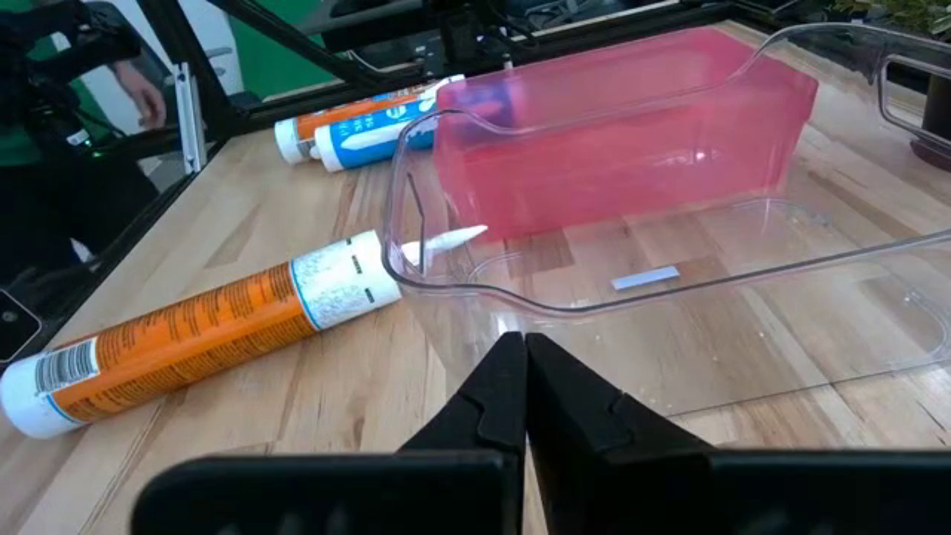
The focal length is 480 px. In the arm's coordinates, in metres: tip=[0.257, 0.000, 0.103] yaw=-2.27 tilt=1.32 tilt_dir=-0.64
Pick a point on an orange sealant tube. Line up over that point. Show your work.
Orange sealant tube: pixel (78, 384)
Going straight down, the gripper lands: below the image
Offset right in the image ≈ -0.248 m
Offset up in the image ≈ 0.093 m
Image right, in the arm's axes = (cos(yaw), sin(yaw)) = (cos(-2.27), sin(-2.27)) = (-0.644, -0.765)
Image up, in the arm's axes = (-sin(yaw), cos(yaw)) = (0.765, -0.644)
Move = offset right * image right + offset up * image up = -0.248 * (-0.644, -0.765) + 0.093 * (0.765, -0.644) = (0.231, 0.130) m
New position = tip + move = (0.257, 0.000) + (0.231, 0.130) = (0.488, 0.130) m
Length of the move = sqrt(0.231^2 + 0.130^2) = 0.265 m
Lined up before moving (within 0.02 m)? 0.265 >= 0.02, so no
